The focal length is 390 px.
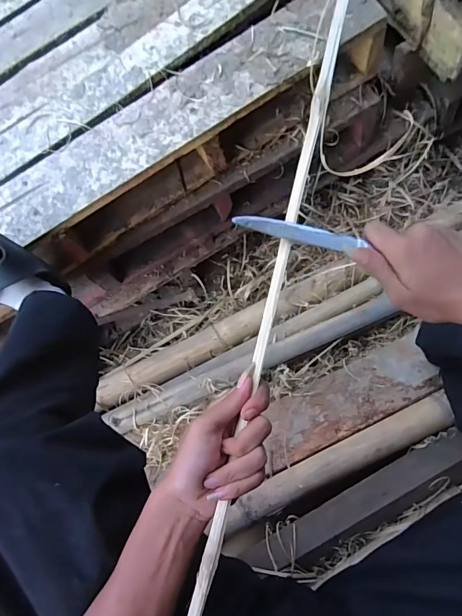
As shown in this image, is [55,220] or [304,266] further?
[304,266]

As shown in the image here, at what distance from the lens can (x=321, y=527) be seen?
512 mm

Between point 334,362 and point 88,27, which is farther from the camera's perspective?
point 88,27

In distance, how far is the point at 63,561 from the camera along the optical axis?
1.061ft

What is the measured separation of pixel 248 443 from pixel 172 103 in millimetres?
607

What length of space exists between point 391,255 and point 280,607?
1.243 ft

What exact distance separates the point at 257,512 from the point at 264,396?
1.047 ft

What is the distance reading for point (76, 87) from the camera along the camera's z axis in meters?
0.76

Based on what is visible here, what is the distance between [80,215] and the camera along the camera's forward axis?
2.303 ft

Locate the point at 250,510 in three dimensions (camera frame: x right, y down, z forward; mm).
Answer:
(29, 307, 547)

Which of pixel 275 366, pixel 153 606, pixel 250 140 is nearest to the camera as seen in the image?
pixel 153 606

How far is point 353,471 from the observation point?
0.53 meters

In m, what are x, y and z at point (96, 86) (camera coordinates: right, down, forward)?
(-0.217, -0.358, 0.751)

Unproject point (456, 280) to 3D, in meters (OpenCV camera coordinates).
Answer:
(0.192, -0.022, 0.319)

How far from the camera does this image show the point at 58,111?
0.75 m

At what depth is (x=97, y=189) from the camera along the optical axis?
69.3 cm

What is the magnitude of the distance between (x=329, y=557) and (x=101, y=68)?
88.0 centimetres

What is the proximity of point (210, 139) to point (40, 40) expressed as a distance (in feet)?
1.20

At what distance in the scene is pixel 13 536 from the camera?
320mm

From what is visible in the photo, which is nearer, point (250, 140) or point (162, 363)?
point (250, 140)

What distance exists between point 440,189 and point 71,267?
2.658 feet

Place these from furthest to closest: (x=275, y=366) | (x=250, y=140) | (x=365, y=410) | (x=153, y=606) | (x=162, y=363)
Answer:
(x=162, y=363), (x=250, y=140), (x=275, y=366), (x=365, y=410), (x=153, y=606)

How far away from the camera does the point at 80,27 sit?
2.644 feet
